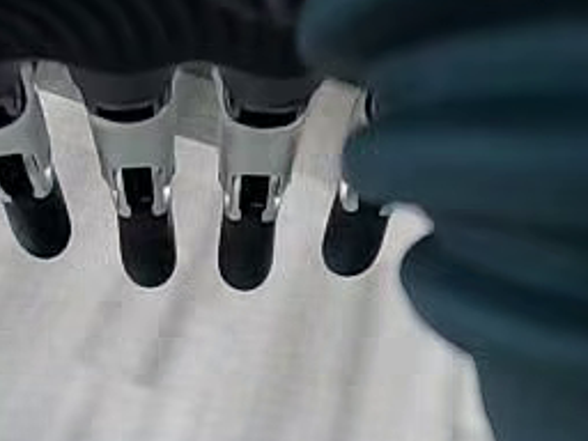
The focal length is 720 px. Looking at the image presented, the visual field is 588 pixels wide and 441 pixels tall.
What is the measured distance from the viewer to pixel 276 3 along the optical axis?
65mm

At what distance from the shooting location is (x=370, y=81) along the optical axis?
2.65 inches

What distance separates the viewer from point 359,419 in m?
0.725

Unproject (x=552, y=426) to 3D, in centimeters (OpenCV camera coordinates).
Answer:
(2.3, 1.8, 6.5)

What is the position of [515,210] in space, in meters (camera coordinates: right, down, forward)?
(0.017, 0.000, 0.059)

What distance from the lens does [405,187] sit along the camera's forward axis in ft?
0.223

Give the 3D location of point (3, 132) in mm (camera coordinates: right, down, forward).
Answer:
(-49, -15, 123)

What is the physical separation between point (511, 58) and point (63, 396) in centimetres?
66.0

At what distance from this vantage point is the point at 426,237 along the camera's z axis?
7.7 cm

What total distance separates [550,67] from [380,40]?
0.52 inches

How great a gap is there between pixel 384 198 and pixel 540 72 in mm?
21

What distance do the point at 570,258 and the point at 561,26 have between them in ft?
0.056

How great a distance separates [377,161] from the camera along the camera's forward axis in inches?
2.74

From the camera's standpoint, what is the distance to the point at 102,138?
0.138m

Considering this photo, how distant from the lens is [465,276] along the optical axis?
6.9 cm

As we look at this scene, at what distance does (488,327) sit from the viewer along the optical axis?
66mm

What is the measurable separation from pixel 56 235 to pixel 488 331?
0.454ft

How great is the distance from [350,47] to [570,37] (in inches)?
0.68
